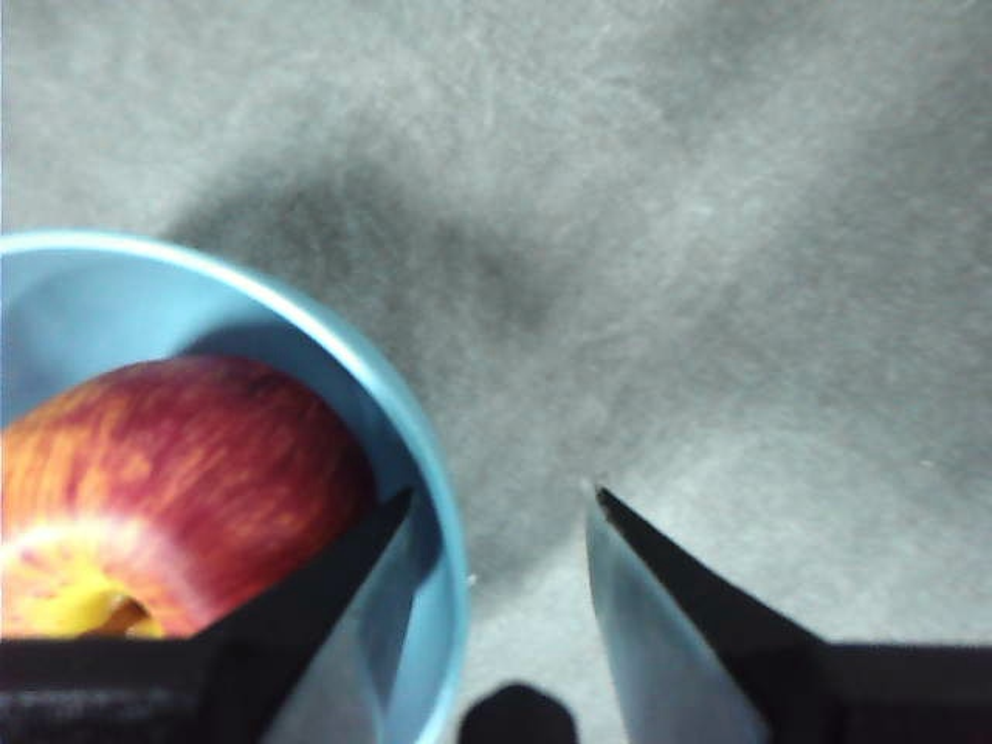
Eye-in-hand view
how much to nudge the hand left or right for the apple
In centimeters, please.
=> Left by 5.0 centimetres.
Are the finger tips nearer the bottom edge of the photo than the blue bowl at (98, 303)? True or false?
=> True.
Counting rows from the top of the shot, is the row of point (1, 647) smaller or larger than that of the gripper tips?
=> Larger.
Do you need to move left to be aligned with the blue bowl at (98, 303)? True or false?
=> True.
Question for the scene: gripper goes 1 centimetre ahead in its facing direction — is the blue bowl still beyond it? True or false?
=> True.
